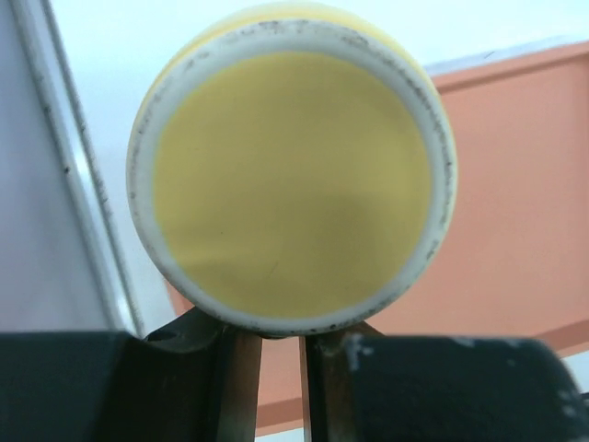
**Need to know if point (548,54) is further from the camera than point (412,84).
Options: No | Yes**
Yes

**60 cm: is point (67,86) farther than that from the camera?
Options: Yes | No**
No

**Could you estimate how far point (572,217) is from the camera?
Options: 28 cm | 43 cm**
28 cm

